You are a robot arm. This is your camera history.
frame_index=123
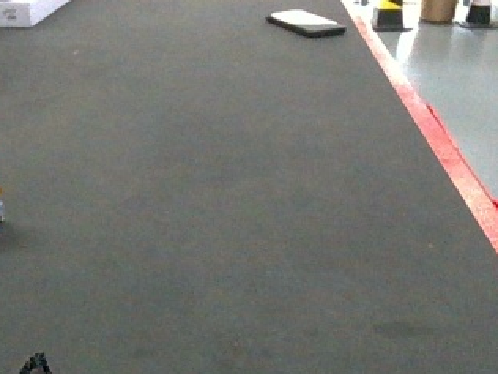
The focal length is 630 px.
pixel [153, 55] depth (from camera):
1031 mm
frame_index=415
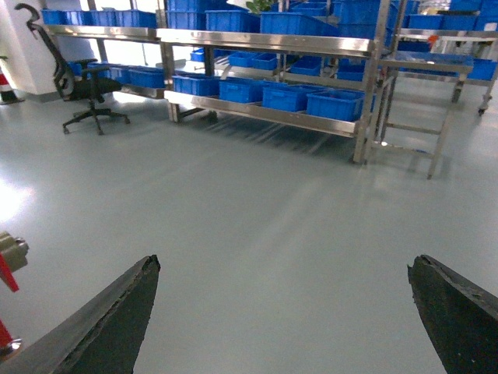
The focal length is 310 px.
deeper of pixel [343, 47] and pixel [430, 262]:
pixel [343, 47]
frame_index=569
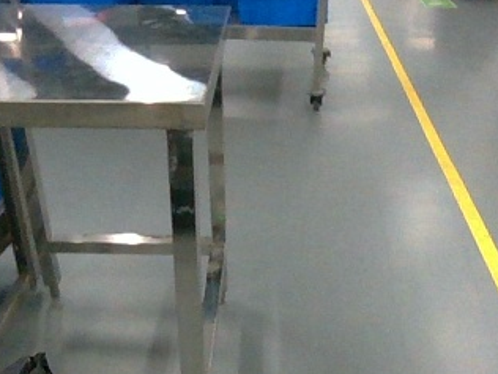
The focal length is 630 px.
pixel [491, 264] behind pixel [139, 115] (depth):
1068 mm
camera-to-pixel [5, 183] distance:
1557 mm
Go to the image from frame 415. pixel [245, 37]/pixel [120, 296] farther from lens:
pixel [245, 37]
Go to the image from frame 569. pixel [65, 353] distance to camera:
1533 mm
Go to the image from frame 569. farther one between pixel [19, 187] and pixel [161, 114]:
pixel [19, 187]
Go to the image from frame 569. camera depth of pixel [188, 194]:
903 mm
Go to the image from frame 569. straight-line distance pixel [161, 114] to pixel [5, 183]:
868 mm
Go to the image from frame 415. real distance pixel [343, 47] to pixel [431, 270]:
2207 mm
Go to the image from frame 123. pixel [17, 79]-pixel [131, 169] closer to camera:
pixel [131, 169]
